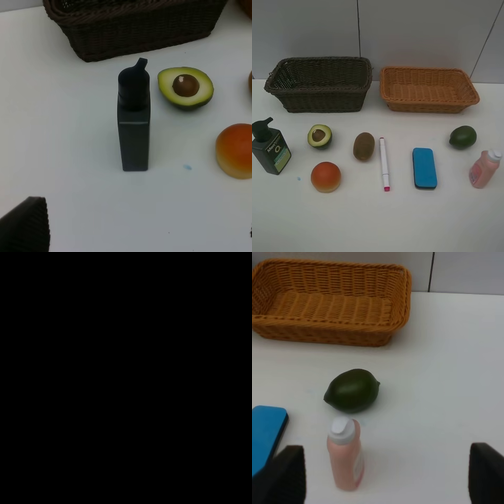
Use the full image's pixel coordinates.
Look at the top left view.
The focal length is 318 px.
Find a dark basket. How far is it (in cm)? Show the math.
Position in the image: (139, 31)
Opposite edges: (62, 31), (211, 31)
Span in the image = 211 - 62 = 149 px
Actual span: about 26.2 cm
Distance from the camera = focal length * actual span / span in the image = 318 * 26.2 / 149 = 55.9 cm
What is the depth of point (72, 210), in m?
0.392
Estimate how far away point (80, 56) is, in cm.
54.6
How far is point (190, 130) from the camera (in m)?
0.469
